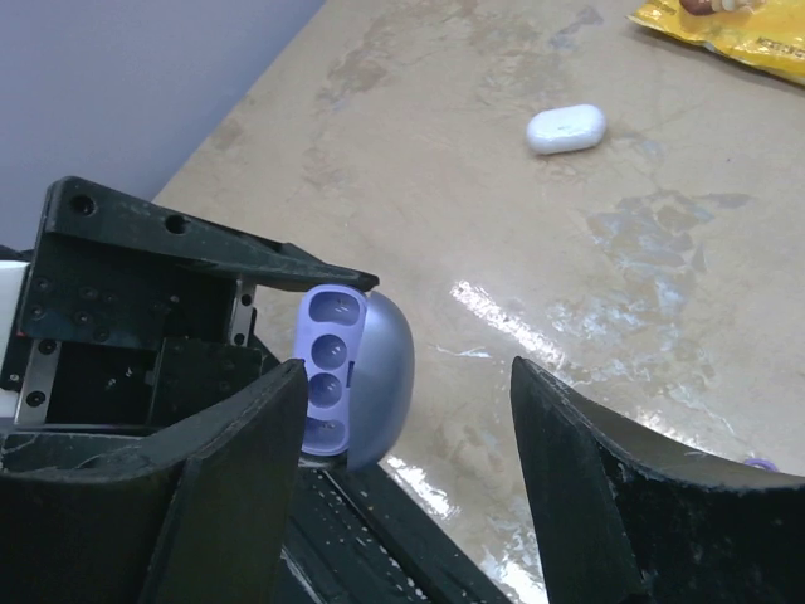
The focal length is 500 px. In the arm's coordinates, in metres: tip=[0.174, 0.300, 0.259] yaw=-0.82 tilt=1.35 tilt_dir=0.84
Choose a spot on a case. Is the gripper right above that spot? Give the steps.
Case: at (365, 371)
Where the gripper would land: (538, 473)
Offset right in the picture ~ -0.021 m
Offset up in the picture ~ 0.006 m
Picture right, in the arm's axes = (cos(yaw), sin(yaw)) = (cos(-0.82), sin(-0.82)) = (0.682, -0.731)
Picture up, in the arm's axes = (-sin(yaw), cos(yaw)) = (0.731, 0.682)
Move = offset right * picture right + offset up * picture up = -0.021 * (0.682, -0.731) + 0.006 * (0.731, 0.682) = (-0.010, 0.019) m
New position = tip + move = (0.174, 0.300) + (-0.010, 0.019) = (0.164, 0.319) m
Distance to move = sqrt((-0.010)**2 + 0.019**2) = 0.021 m
Lined up (within 0.02 m)? 0.021 >= 0.02, so no
